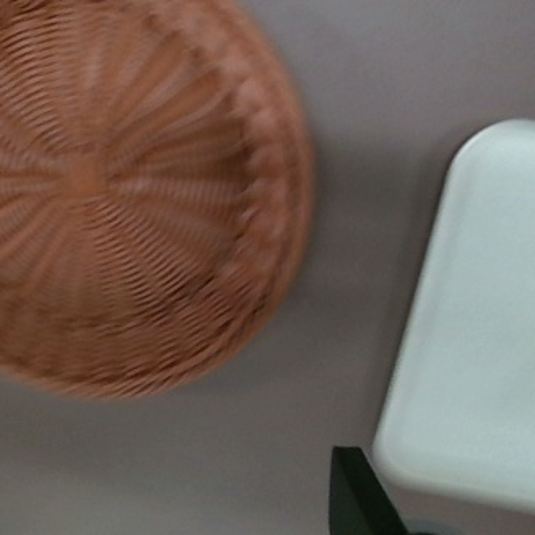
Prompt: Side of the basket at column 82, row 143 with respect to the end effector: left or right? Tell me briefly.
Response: The basket at column 82, row 143? left.

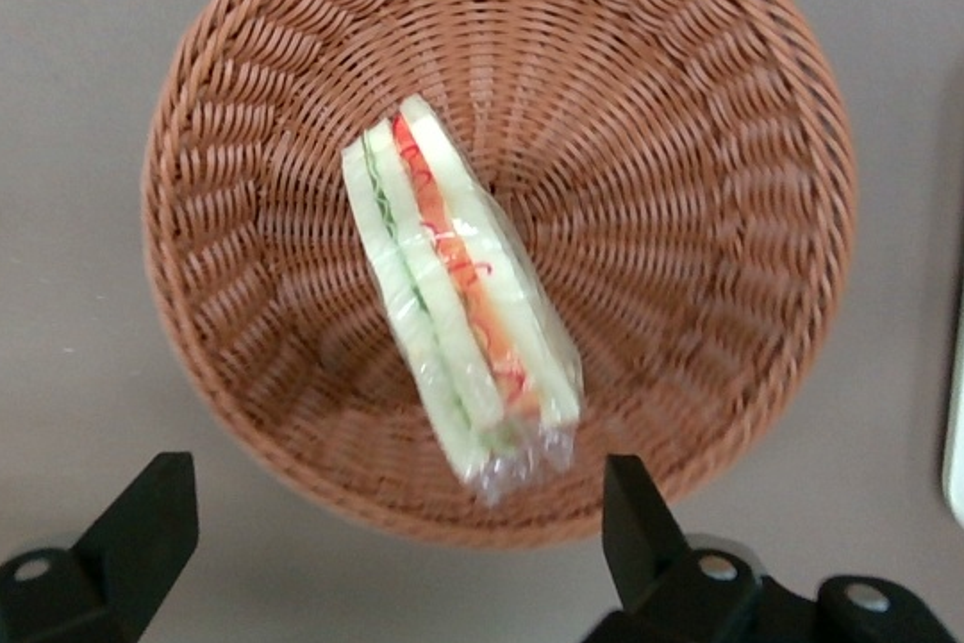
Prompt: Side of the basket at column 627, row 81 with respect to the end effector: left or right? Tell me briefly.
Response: The basket at column 627, row 81? right.

